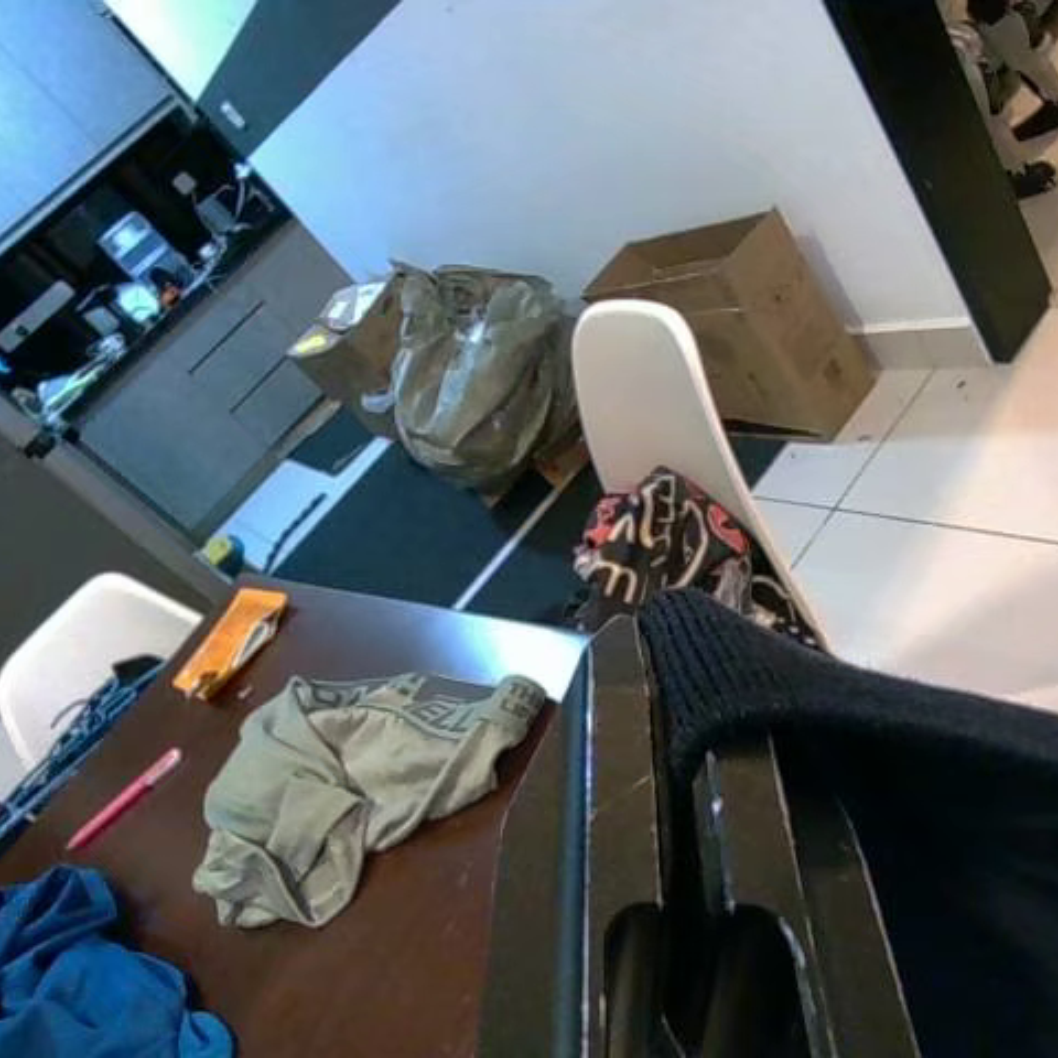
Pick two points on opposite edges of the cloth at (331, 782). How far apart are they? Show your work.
True size ≈ 20.2 cm
Opposite edges: (197, 890), (457, 682)
Apparent size = sqrt((457 - 197)^2 + (890 - 682)^2) = 333 px
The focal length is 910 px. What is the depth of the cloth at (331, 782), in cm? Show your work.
Distance from the camera = focal length * true size / apparent size = 910 * 20.2 / 333 = 55.2 cm
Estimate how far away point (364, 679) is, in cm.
67.2
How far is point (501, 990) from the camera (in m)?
0.06
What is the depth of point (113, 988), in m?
0.55
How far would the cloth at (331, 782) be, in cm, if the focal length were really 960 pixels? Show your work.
Distance from the camera = focal length * true size / apparent size = 960 * 20.2 / 333 = 58.2 cm
